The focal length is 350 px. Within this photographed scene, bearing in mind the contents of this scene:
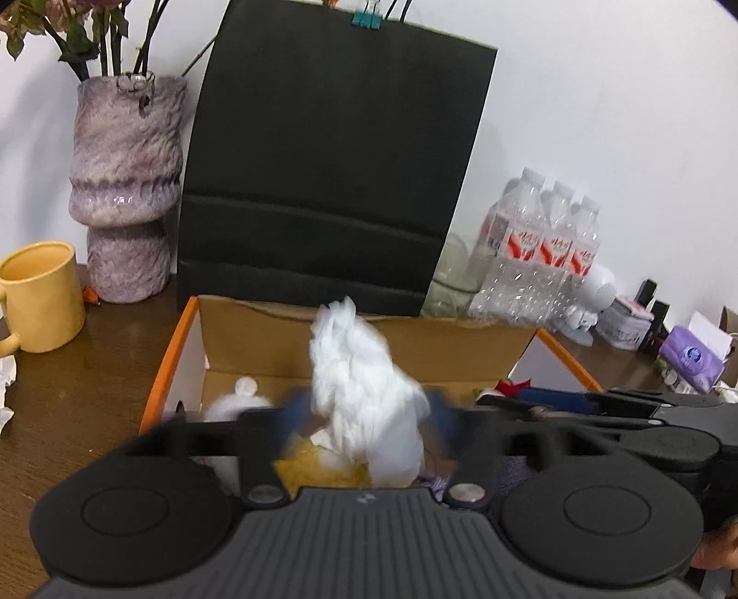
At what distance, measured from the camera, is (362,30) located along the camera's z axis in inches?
9.20

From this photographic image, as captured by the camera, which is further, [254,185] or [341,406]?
[254,185]

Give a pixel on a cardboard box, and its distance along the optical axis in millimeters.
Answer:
(258, 341), 267 millimeters

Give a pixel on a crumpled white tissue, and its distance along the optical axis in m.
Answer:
(365,392), 0.146 m

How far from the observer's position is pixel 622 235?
510 millimetres

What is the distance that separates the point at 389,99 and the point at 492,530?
12.26 inches

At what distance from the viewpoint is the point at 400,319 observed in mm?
286

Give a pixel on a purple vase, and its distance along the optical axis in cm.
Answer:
[125, 194], 25.1 cm

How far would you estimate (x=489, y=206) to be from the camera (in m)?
0.453

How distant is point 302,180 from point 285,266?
0.084 metres

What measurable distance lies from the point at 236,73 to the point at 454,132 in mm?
202

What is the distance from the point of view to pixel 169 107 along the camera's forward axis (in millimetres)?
247

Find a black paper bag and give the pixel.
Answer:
[323, 161]

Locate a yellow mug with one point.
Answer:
[42, 295]

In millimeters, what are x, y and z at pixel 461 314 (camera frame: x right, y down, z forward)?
(127, 6, 456)

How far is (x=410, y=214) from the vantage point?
31.6 cm

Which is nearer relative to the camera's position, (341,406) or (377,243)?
(341,406)

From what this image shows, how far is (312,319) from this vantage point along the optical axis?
0.877 feet

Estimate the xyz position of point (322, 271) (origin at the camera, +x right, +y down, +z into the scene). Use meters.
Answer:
(-0.044, -0.037, 0.334)

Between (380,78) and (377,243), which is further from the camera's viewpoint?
(377,243)

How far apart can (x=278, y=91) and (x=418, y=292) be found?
24.0cm

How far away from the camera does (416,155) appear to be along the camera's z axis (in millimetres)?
289
